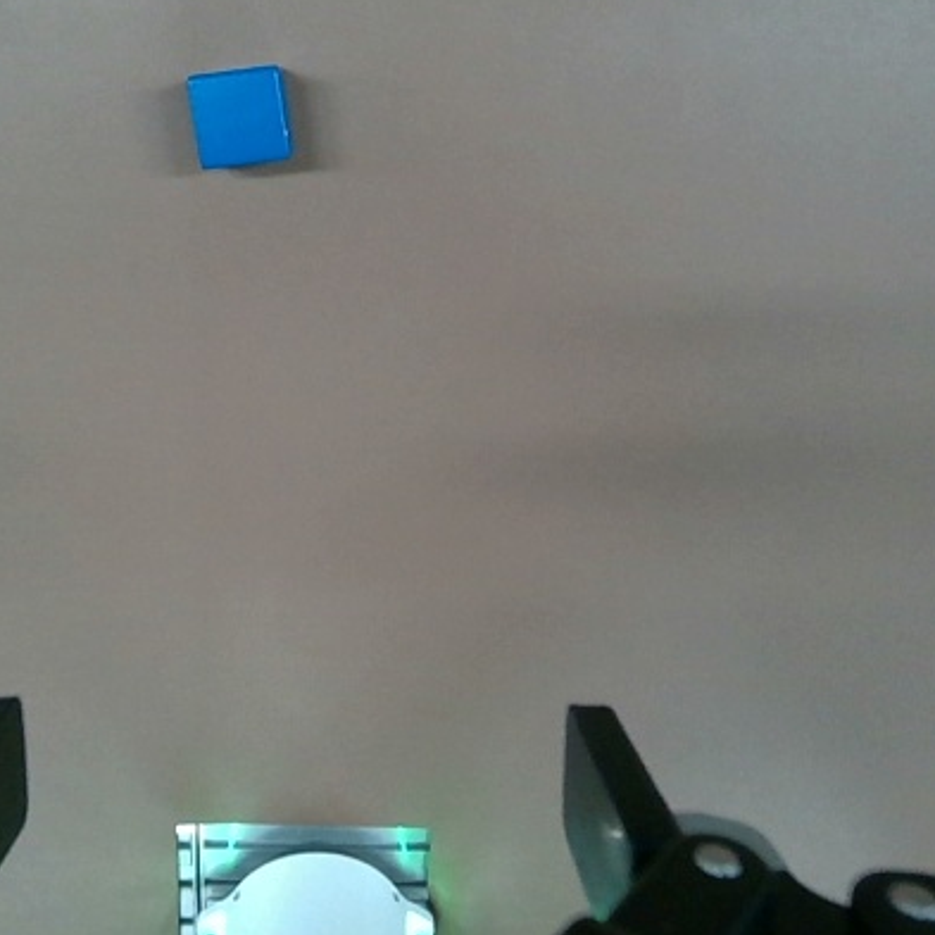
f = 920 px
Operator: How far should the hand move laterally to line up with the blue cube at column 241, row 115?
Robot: 2.1 inches to the left.
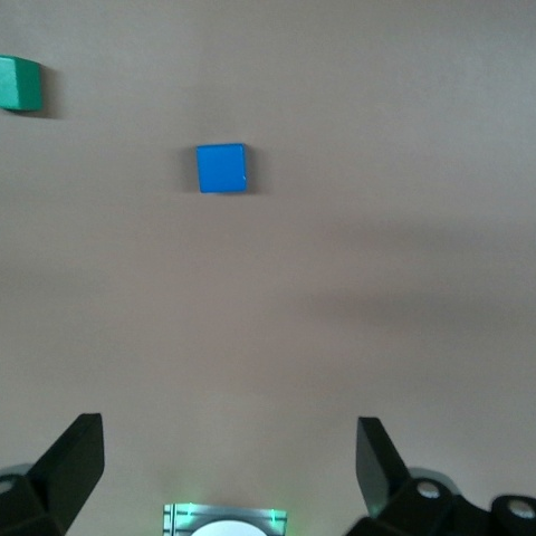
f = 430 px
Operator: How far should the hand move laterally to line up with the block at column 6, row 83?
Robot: 9.5 inches to the left.
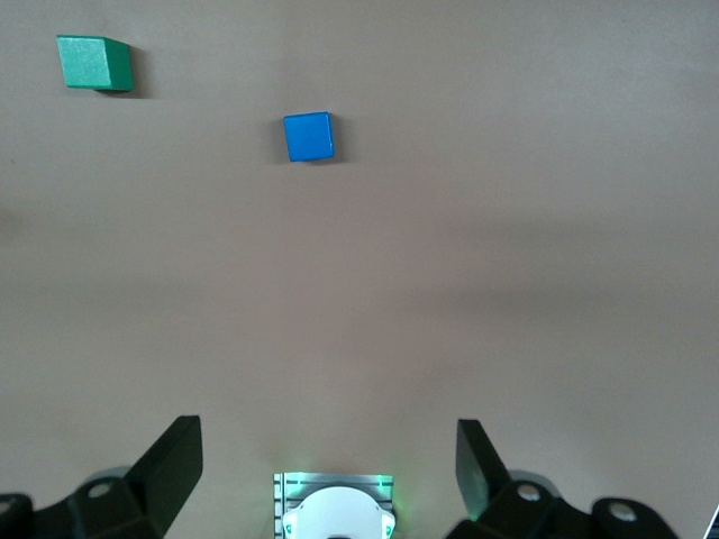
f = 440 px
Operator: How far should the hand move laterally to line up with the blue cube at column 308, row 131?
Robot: 1.8 inches to the left.
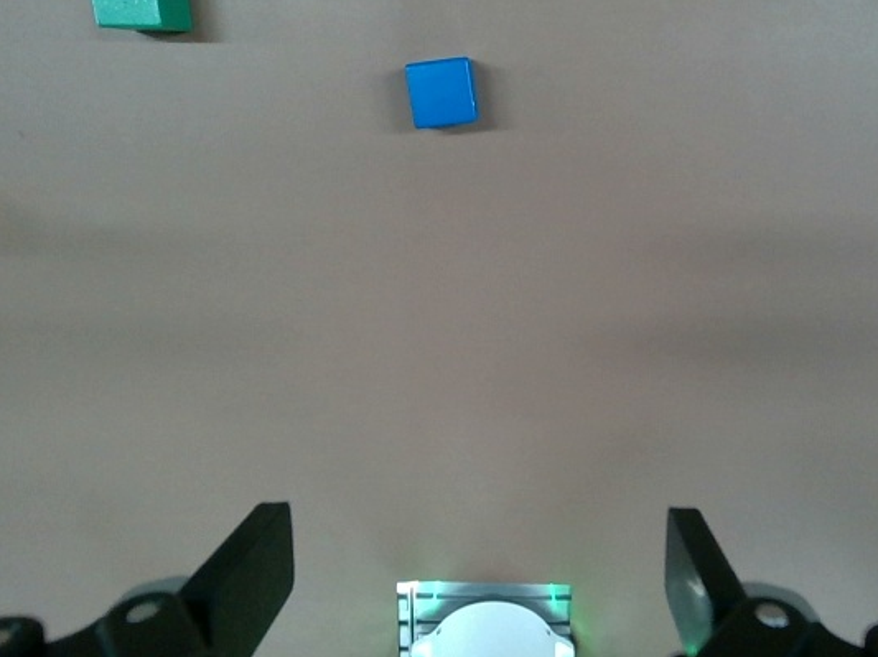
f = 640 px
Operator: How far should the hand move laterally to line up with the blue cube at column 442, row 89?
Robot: 2.1 inches to the left.
